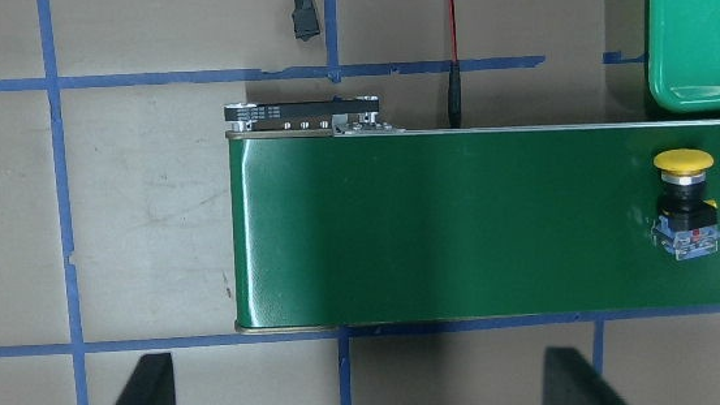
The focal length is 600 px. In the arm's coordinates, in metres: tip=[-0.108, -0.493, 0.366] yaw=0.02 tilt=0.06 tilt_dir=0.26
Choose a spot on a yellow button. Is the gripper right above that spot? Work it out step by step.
Yellow button: at (677, 160)
Spot straight below the gripper: (305, 183)
Error right in the picture ≈ 0.287 m
Error up in the picture ≈ 0.011 m
Picture right, in the arm's axes = (cos(yaw), sin(yaw)) = (cos(0.02), sin(0.02)) = (1.000, 0.020)
Picture up, in the arm's axes = (-sin(yaw), cos(yaw)) = (-0.020, 1.000)
Move = error right × picture right + error up × picture up = 0.287 × (1.000, 0.020) + 0.011 × (-0.020, 1.000) = (0.287, 0.017) m
New position = tip + move = (-0.108, -0.493) + (0.287, 0.017) = (0.179, -0.476) m
Length of the move = √(0.287² + 0.017²) = 0.288 m
Lined up (within 0.02 m)? 0.288 ≥ 0.02, so no
